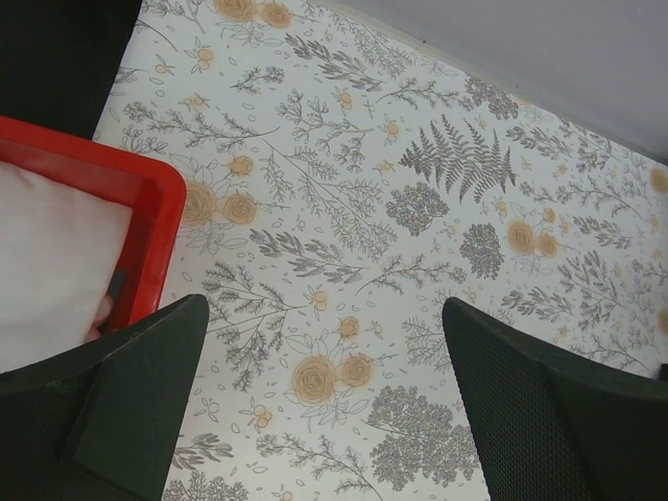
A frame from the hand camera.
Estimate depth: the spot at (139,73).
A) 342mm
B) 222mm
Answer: A
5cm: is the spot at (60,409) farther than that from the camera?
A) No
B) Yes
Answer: B
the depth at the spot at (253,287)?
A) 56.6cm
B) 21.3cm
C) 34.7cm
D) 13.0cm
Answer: C
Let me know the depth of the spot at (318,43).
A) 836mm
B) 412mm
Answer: B
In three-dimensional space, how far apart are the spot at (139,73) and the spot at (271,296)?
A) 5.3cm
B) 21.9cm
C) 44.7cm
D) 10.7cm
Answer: B
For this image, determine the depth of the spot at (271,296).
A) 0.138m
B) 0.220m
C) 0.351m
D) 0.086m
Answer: C
